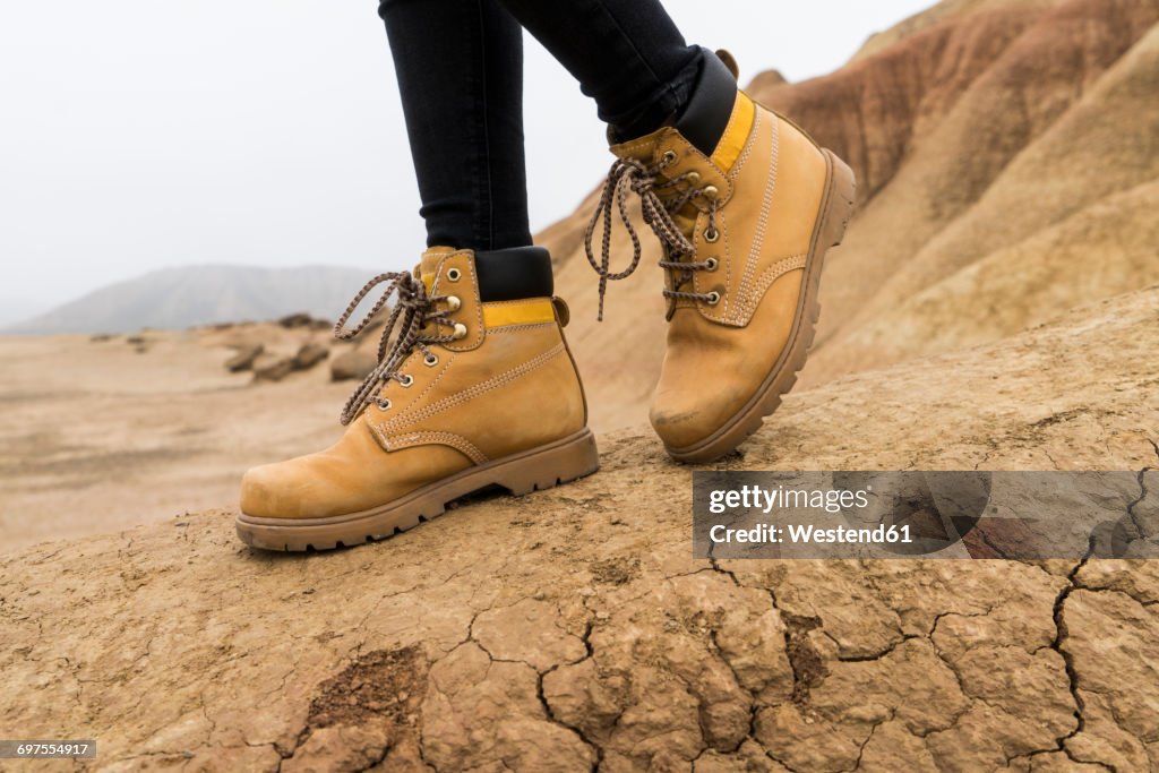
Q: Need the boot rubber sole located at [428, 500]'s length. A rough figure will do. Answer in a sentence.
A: The longest visible dimension of the boot rubber sole located at [428, 500] is 27cm.
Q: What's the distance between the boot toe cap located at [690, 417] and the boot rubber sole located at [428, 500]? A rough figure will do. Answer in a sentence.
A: The segment joining the boot toe cap located at [690, 417] and the boot rubber sole located at [428, 500] has a length of 20cm.
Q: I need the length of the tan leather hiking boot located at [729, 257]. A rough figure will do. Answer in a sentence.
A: At its longest, the tan leather hiking boot located at [729, 257] measures roughly 30cm.
